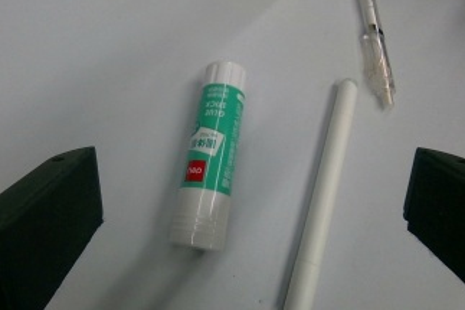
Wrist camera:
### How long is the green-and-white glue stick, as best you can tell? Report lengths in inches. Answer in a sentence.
The overall length of the green-and-white glue stick works out to 3.8 inches.

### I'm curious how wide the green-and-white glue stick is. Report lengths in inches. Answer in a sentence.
To grasp the green-and-white glue stick, the gripper must open about 0.9 inches.

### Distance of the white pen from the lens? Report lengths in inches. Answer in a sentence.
The camera depth at the white pen is 7.0 inches.

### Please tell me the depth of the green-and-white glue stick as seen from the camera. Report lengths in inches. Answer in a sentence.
The green-and-white glue stick lies at roughly 6.1 inches from the camera.

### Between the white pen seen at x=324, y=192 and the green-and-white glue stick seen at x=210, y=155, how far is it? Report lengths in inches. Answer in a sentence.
The distance of the green-and-white glue stick from the white pen is about 2.8 inches.

